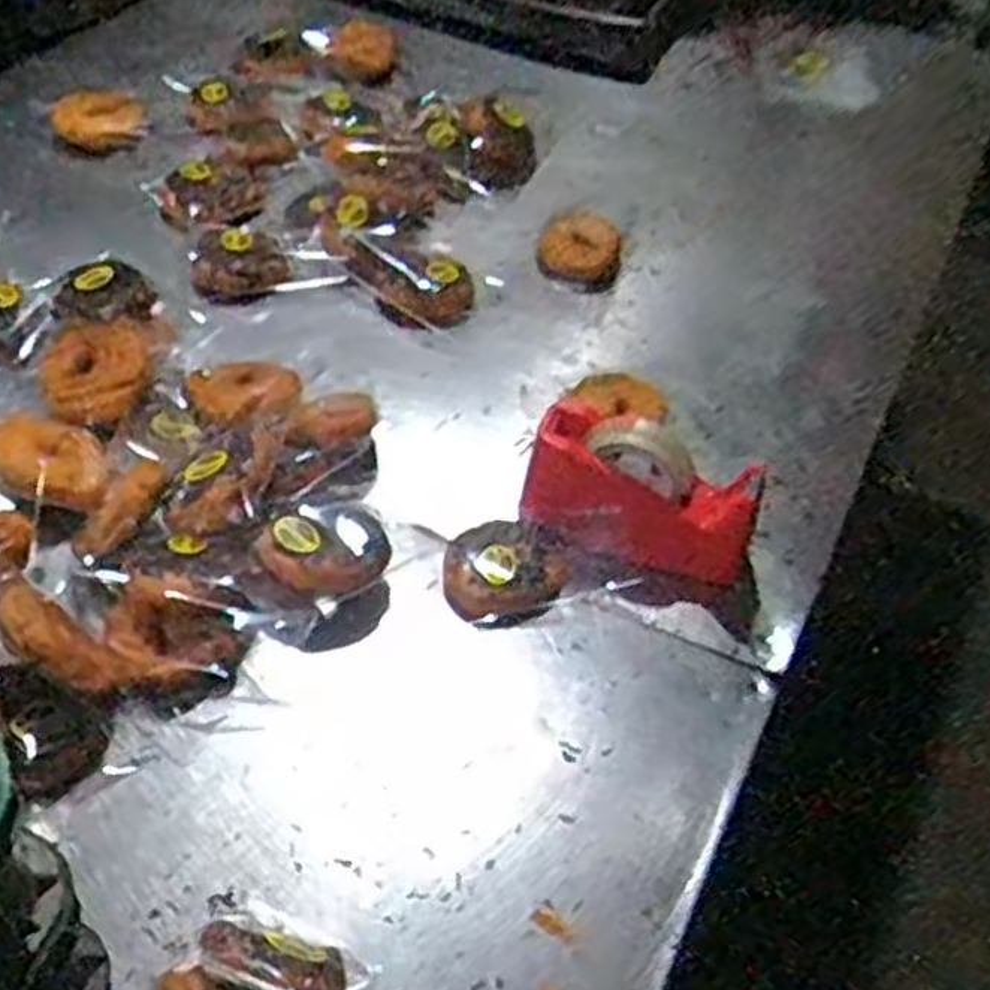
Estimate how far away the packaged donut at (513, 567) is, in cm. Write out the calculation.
Endpoints: (441, 572), (569, 572)
Real size: about 11.2 cm
Size in pixels = 569 - 441 = 128 px
Focal length: about 1060 px
Distance = focal length * real size / size in pixels = 1060 * 11.2 / 128 = 92.8 cm
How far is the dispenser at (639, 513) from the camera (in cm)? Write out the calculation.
Endpoints: (528, 459), (752, 538)
Real size: about 20.2 cm
Size in pixels = sqrt((752 - 528)^2 + (538 - 459)^2) = 238 px
Distance = focal length * real size / size in pixels = 1060 * 20.2 / 238 = 90.0 cm
